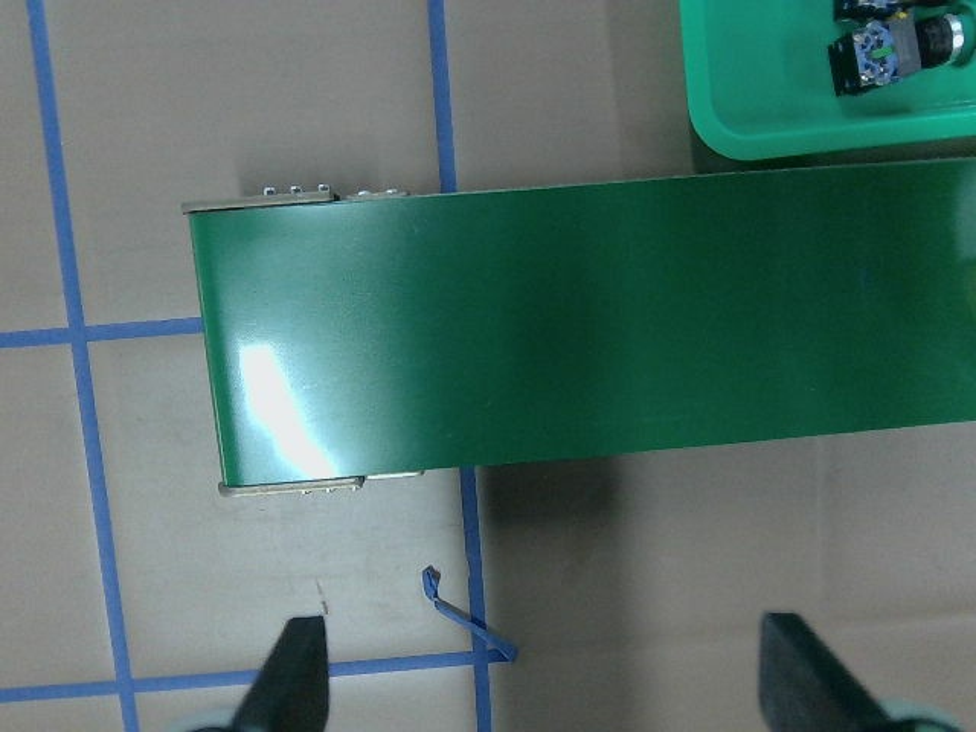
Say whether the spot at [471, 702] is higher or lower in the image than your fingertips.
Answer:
lower
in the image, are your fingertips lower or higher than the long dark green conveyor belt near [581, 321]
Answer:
lower
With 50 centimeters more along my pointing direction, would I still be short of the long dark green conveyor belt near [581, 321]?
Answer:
no
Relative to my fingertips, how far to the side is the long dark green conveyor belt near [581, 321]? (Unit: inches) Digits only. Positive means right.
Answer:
+1.4
